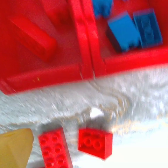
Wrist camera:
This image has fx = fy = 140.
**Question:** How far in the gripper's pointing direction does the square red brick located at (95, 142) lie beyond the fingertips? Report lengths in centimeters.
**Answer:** 6.5 cm.

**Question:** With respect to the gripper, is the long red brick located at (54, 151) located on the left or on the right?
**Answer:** Left.

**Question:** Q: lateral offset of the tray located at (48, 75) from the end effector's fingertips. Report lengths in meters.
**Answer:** 0.065 m left.

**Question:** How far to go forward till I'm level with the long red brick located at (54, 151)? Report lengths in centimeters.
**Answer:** 6.0 cm.

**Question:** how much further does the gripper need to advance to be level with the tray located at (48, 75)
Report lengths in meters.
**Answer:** 0.090 m.

